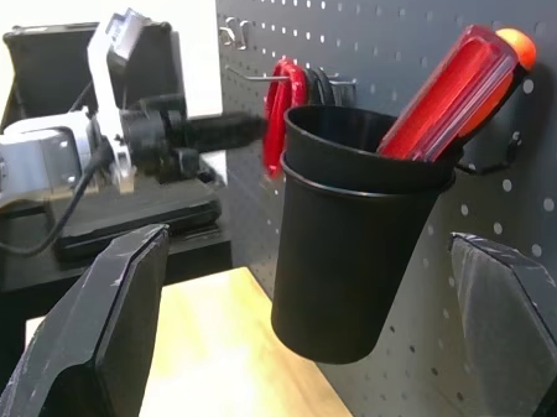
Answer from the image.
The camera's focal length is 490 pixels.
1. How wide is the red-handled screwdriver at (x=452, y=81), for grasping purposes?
0.028 m
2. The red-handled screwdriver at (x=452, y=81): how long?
0.068 m
